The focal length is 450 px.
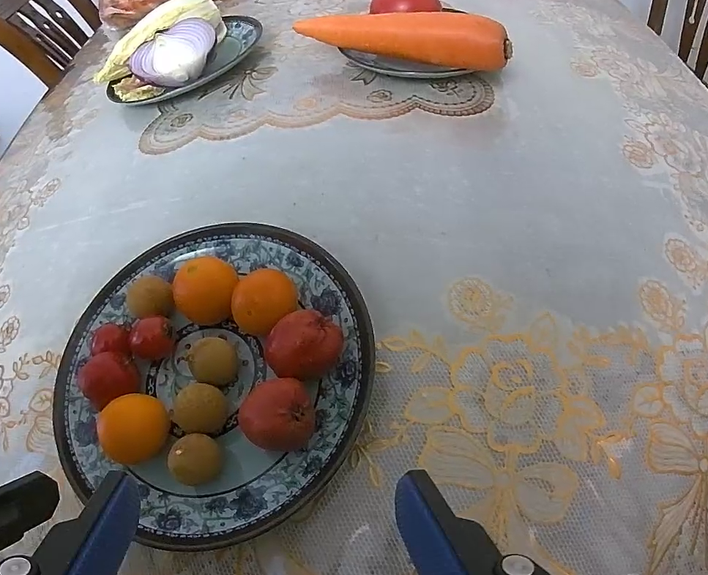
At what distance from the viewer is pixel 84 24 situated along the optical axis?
89.0 cm

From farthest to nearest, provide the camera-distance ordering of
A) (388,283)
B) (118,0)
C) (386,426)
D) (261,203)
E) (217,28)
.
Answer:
1. (118,0)
2. (217,28)
3. (261,203)
4. (388,283)
5. (386,426)

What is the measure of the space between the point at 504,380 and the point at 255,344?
125mm

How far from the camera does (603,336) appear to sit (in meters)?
0.21

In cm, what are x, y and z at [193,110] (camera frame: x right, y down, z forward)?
(-13.8, -16.8, 37.2)

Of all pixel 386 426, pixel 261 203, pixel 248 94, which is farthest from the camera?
pixel 248 94

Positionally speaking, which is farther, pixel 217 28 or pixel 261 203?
pixel 217 28

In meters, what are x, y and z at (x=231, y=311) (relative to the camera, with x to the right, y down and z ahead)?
(-0.061, 0.011, 0.221)

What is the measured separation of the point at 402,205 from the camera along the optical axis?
0.27 meters

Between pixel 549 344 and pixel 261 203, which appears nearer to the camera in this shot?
pixel 549 344

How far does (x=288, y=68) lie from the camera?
1.265 feet

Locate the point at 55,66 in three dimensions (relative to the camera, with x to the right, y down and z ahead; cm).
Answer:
(-55.1, -47.1, 67.1)

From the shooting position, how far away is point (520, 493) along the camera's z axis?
175 millimetres

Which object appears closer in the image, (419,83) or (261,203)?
(261,203)

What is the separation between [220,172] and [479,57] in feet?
0.68

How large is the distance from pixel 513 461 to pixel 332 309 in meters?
0.11

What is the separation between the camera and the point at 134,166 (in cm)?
34.1

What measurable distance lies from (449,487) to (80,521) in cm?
15.2

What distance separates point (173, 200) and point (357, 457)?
224 mm

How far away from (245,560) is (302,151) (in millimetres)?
262

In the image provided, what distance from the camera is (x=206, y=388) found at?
195mm

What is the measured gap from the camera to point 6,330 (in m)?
0.27

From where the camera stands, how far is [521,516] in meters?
0.17
